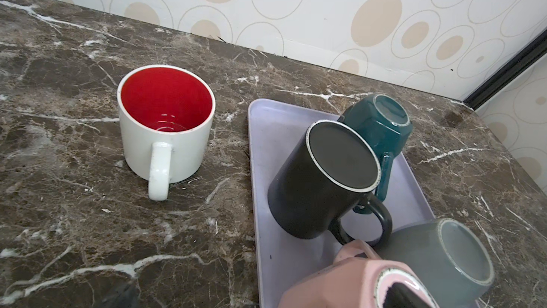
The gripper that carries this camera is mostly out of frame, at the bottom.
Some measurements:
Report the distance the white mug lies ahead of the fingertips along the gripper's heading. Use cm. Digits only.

13.0

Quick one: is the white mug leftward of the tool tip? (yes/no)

yes

